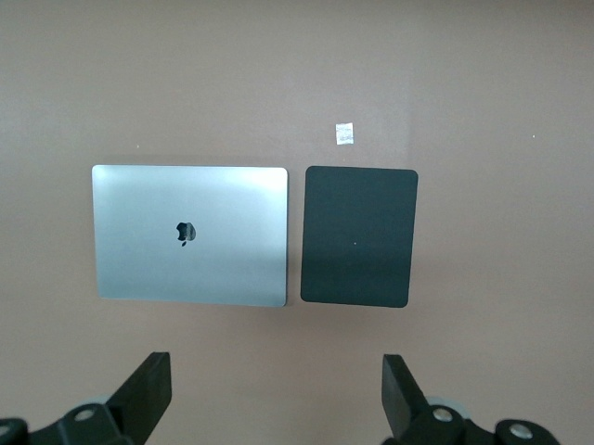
Operator: Which one is closer to the lens, the spot at pixel (393, 76) or the spot at pixel (24, 384), in this image?
Robot: The spot at pixel (393, 76)
Operator: What is the depth value of the spot at pixel (21, 159)?
Robot: 56.6 cm
Operator: Could you estimate how far the spot at pixel (159, 370) is from the camera?
Robot: 13.9 cm
Operator: How far is it from the spot at pixel (192, 208) over to the spot at pixel (21, 159)?
Robot: 29.2 cm
Operator: Looking at this photo, what's the depth of the spot at pixel (184, 269)?
Robot: 55.3 cm
Operator: How far into the scene is the spot at pixel (406, 357), counting from the camera?
Robot: 55.3 cm
Operator: The spot at pixel (406, 357) is how far from the spot at pixel (393, 76)?
Robot: 41.9 cm
